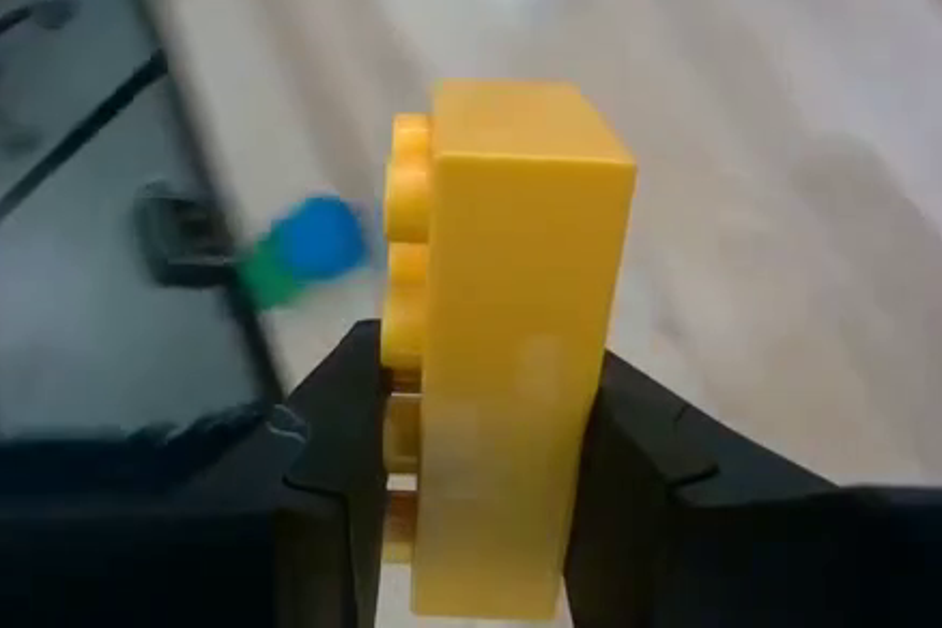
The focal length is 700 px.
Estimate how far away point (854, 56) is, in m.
0.241
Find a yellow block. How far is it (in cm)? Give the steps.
Pixel: (506, 338)
Edges: (384, 344), (603, 354)
Size in the image = sqrt((603 - 384)^2 + (354 - 344)^2) = 219 px
Physical size ≈ 2.4 cm
Depth = focal length * physical size / size in the image = 700 * 2.4 / 219 = 7.7 cm
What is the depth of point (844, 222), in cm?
23.7
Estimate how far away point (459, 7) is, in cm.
32.3
